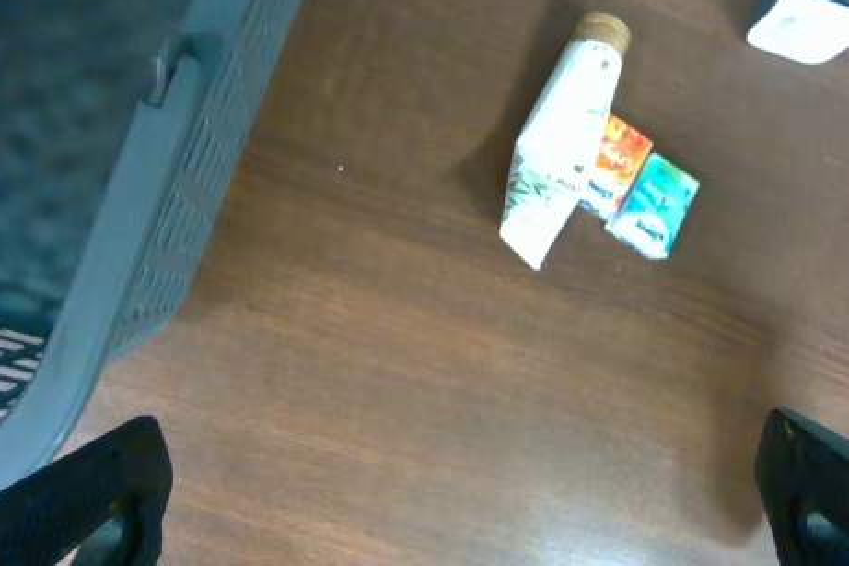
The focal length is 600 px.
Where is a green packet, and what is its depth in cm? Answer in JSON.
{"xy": [643, 225], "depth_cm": 48.7}
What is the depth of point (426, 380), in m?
0.464
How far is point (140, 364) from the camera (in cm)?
42.2
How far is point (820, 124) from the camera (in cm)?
57.5
